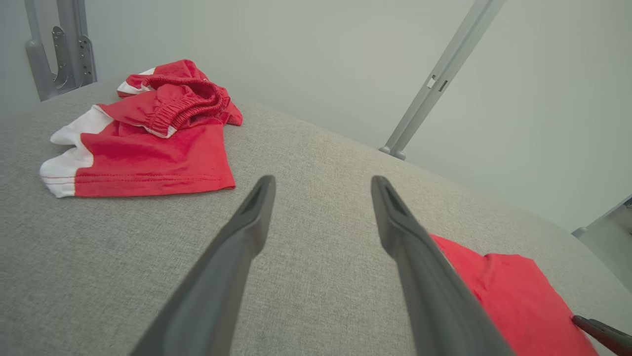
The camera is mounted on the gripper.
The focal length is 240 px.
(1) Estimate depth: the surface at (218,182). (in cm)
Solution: Approximately 23 cm
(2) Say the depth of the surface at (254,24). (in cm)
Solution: Approximately 61 cm
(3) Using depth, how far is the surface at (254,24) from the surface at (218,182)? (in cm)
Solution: Approximately 54 cm
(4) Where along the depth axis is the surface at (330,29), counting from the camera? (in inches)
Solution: Approximately 24 in
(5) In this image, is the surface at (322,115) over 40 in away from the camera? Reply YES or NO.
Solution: NO
